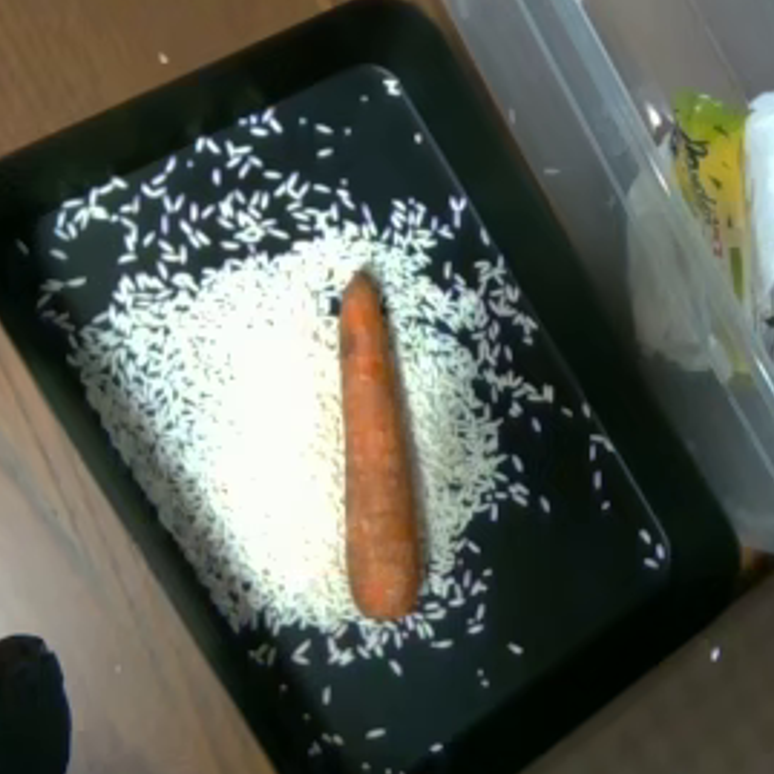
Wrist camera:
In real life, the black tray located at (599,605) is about 282 mm long.
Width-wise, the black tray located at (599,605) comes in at 197 mm.
